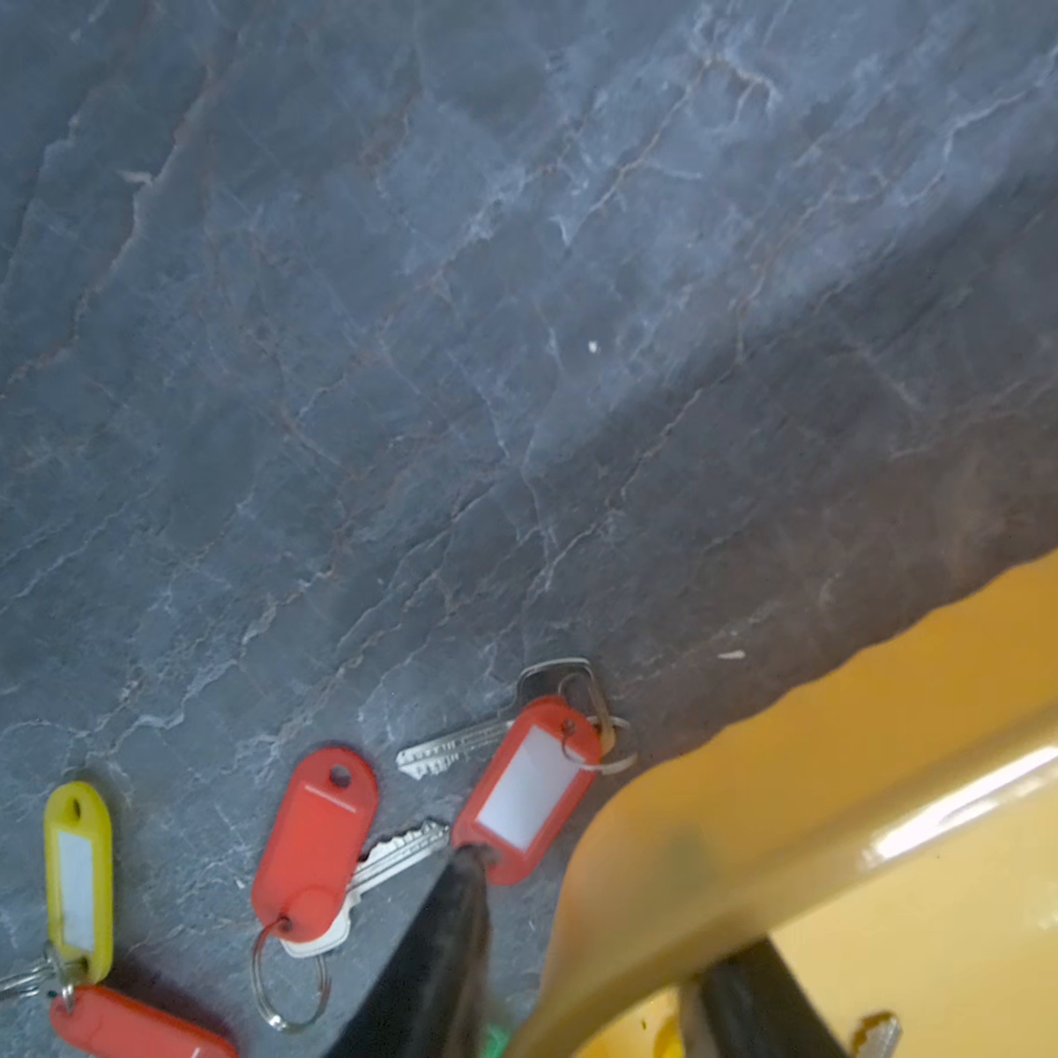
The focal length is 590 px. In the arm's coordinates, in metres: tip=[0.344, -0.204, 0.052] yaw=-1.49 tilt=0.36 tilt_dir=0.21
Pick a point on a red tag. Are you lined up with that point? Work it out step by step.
Red tag: pixel (324, 817)
Where the gripper would land: (590, 744)
Gap right in the image: about -0.066 m
Gap up in the image: about -0.019 m
Image right, in the arm's axes = (cos(yaw), sin(yaw)) = (cos(-1.49), sin(-1.49)) = (0.081, -0.997)
Image up, in the arm's axes = (-sin(yaw), cos(yaw)) = (0.997, 0.081)
Move = gap right * image right + gap up * image up = -0.066 * (0.081, -0.997) + (-0.019) * (0.997, 0.081) = (-0.024, 0.064) m
New position = tip + move = (0.344, -0.204) + (-0.024, 0.064) = (0.320, -0.140) m
Distance to move = sqrt((-0.024)^2 + 0.064^2) = 0.068 m
Lined up (within 0.02 m)? 0.068 >= 0.02, so no
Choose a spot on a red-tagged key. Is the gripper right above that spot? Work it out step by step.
Red-tagged key: pixel (530, 791)
Where the gripper would land: (590, 744)
Gap right in the image: about -0.015 m
Gap up in the image: about -0.011 m
Image right, in the arm's axes = (cos(yaw), sin(yaw)) = (cos(-1.49), sin(-1.49)) = (0.081, -0.997)
Image up, in the arm's axes = (-sin(yaw), cos(yaw)) = (0.997, 0.081)
Move = gap right * image right + gap up * image up = -0.015 * (0.081, -0.997) + (-0.011) * (0.997, 0.081) = (-0.012, 0.014) m
New position = tip + move = (0.344, -0.204) + (-0.012, 0.014) = (0.332, -0.190) m
Distance to move = sqrt((-0.012)^2 + 0.014^2) = 0.018 m
Lined up (within 0.02 m)? 0.018 < 0.02, so yes
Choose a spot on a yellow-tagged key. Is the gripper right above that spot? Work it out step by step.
Yellow-tagged key: pixel (78, 817)
Where the gripper would land: (590, 744)
Gap right in the image: about -0.131 m
Gap up in the image: about -0.021 m
Image right, in the arm's axes = (cos(yaw), sin(yaw)) = (cos(-1.49), sin(-1.49)) = (0.081, -0.997)
Image up, in the arm's axes = (-sin(yaw), cos(yaw)) = (0.997, 0.081)
Move = gap right * image right + gap up * image up = -0.131 * (0.081, -0.997) + (-0.021) * (0.997, 0.081) = (-0.032, 0.129) m
New position = tip + move = (0.344, -0.204) + (-0.032, 0.129) = (0.312, -0.075) m
Distance to move = sqrt((-0.032)^2 + 0.129^2) = 0.133 m
Lined up (within 0.02 m)? 0.133 >= 0.02, so no
